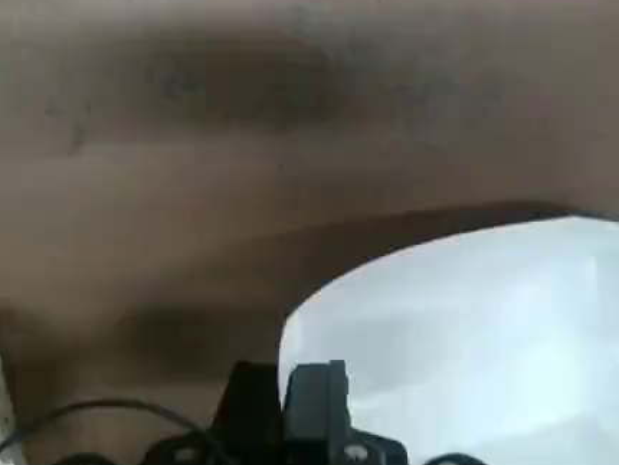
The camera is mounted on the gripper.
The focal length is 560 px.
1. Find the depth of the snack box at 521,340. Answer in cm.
20.7 cm
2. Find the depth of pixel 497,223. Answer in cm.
19.2 cm
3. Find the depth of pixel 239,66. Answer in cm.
16.4 cm
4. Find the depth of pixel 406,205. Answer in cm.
18.6 cm
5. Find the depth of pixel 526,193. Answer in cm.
19.0 cm
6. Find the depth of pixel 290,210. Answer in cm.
18.1 cm
